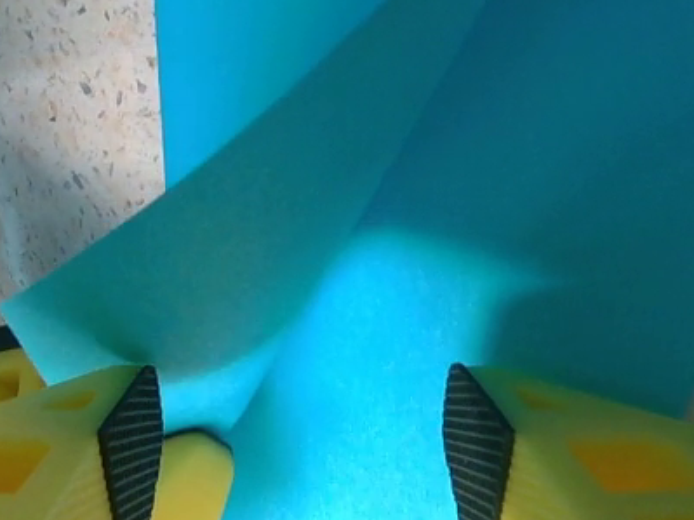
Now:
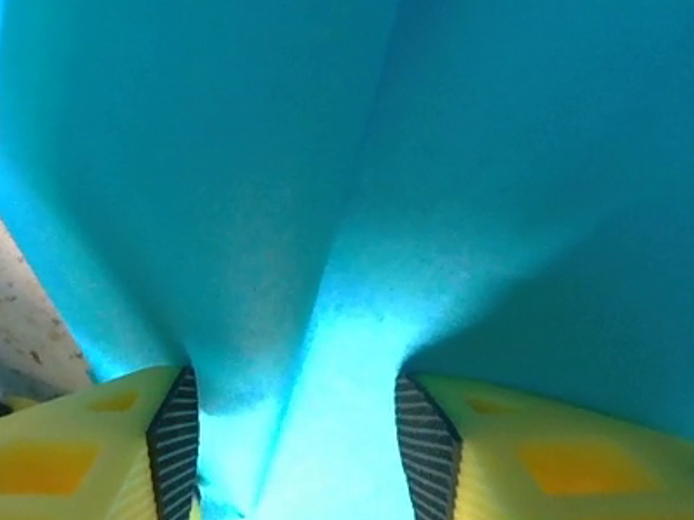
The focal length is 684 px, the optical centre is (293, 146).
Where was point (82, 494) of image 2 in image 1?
on the gripper
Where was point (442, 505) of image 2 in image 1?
on the gripper
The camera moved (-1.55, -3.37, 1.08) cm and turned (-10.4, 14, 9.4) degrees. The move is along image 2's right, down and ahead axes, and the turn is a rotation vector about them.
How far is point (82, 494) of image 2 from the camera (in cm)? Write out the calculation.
Same point in image 1: it moves with the camera, so can't triangulate
Depth by eye ~ 5.9 cm
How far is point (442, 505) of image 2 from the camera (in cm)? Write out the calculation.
Same point in image 1: it moves with the camera, so can't triangulate
Depth by eye ~ 7.7 cm
